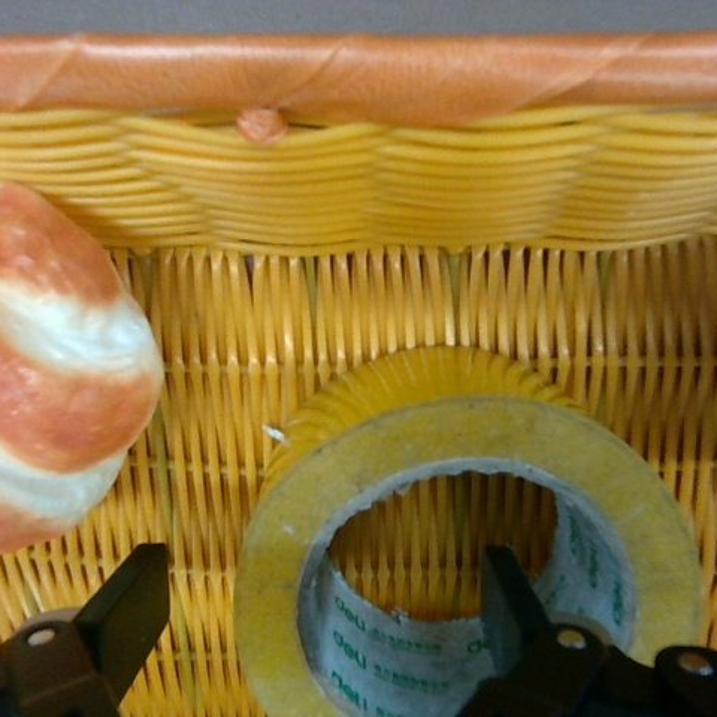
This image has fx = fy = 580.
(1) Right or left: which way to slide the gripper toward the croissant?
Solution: I'm going with left.
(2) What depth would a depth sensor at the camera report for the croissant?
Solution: Its depth is about 12.2 centimetres.
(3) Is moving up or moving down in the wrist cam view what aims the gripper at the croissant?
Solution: Looks like up.
